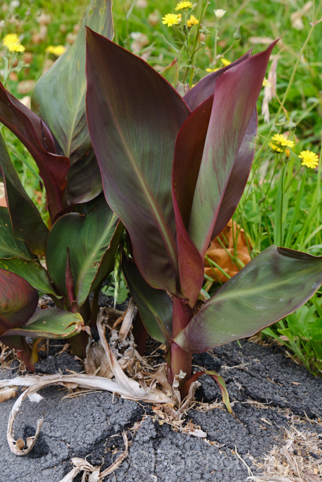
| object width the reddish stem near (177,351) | 0.026 metres. |
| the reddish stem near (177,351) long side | 0.126 metres. |
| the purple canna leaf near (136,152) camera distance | 0.804 metres. |
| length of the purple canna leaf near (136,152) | 0.295 metres. |
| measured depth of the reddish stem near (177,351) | 0.870 metres. |
